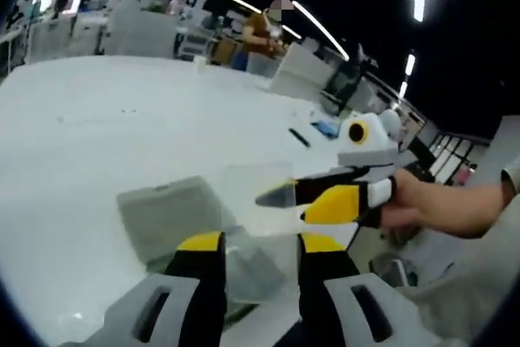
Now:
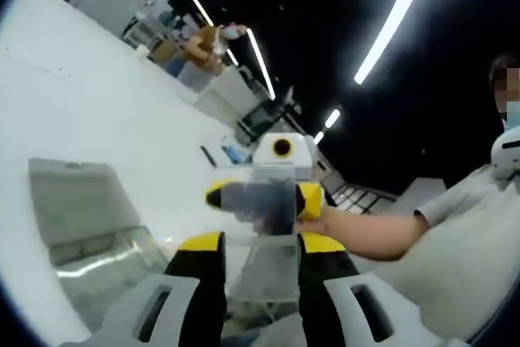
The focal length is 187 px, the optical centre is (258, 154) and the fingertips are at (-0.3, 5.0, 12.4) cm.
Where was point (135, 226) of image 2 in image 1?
[232, 227]
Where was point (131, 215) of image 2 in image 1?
[226, 217]
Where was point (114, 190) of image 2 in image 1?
[208, 198]
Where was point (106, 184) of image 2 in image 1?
[199, 195]
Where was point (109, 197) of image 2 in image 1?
[204, 206]
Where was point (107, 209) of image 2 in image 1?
[202, 216]
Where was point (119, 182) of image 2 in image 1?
[211, 189]
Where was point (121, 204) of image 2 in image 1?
[215, 209]
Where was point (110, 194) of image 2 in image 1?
[204, 202]
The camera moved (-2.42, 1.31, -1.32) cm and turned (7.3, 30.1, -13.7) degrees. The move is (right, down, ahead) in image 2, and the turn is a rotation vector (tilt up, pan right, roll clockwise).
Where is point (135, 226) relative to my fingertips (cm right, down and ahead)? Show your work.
Match in image 1: (232, 227)
Lens distortion: too large to triangulate
Estimated depth ~ 20.6 cm
Right of the camera ~ -17.4 cm
Down from the camera ~ 10.3 cm
Offset = (right, down, depth) - fingertips = (-17.4, 10.3, 20.6) - (-0.3, 5.0, 12.4) = (-17.1, 5.3, 8.2) cm
Would closing now pinch that exact spot? no
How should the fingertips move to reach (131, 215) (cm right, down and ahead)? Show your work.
Match in image 1: (226, 217)
Lens distortion: too large to triangulate
Estimated depth ~ 22.2 cm
Right of the camera ~ -19.3 cm
Down from the camera ~ 9.3 cm
Offset = (right, down, depth) - fingertips = (-19.3, 9.3, 22.2) - (-0.3, 5.0, 12.4) = (-19.0, 4.3, 9.8) cm
Would closing now pinch that exact spot? no
